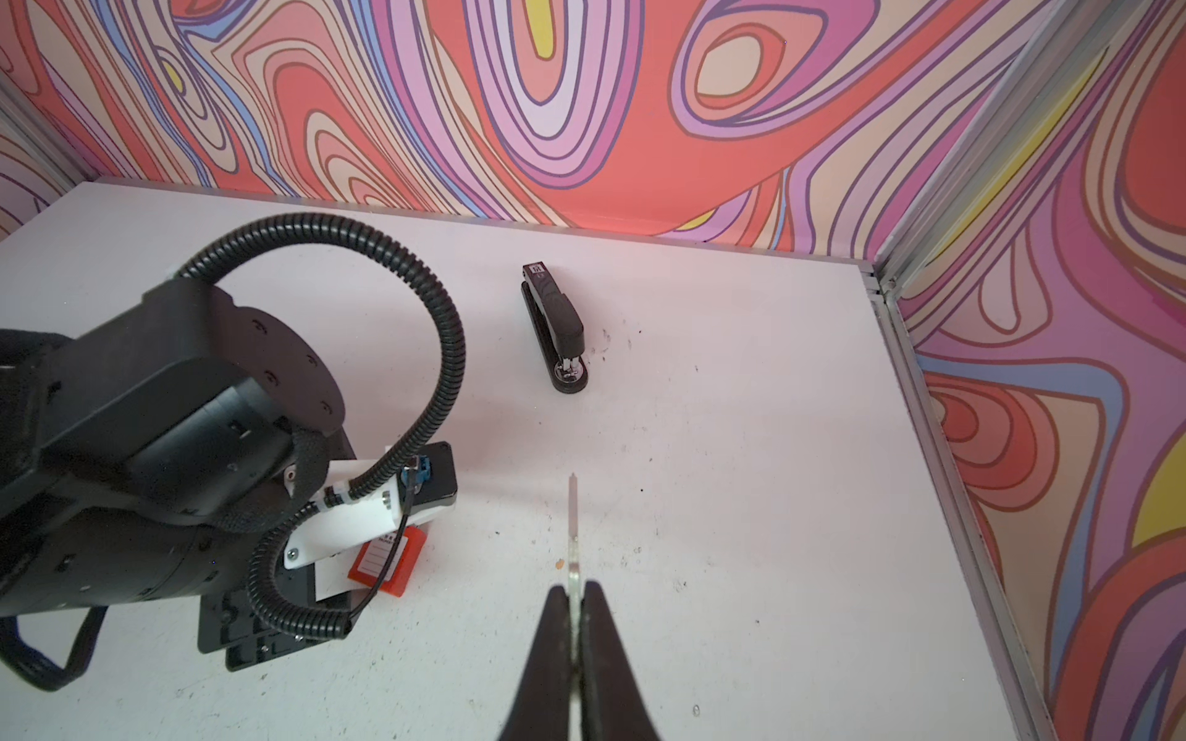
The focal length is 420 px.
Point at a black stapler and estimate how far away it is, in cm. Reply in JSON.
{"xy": [558, 325], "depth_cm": 38.0}
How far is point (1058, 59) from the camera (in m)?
0.356
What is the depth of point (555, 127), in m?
0.497
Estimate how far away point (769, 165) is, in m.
0.486
